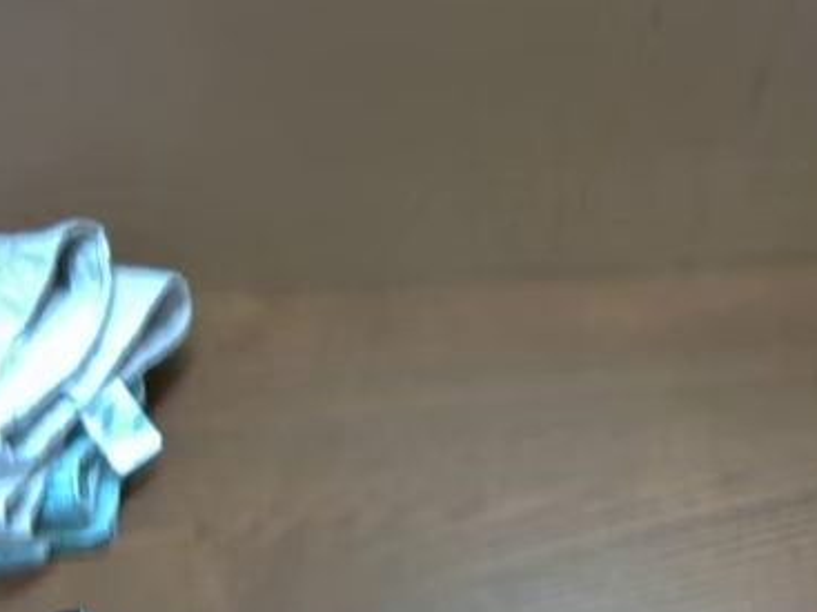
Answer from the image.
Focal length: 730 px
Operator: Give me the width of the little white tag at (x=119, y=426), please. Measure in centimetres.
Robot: 3.4 centimetres or so.
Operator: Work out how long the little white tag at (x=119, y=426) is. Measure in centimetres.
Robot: Maybe 4.9 centimetres.
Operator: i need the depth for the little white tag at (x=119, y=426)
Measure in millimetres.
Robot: Maybe 446 millimetres.
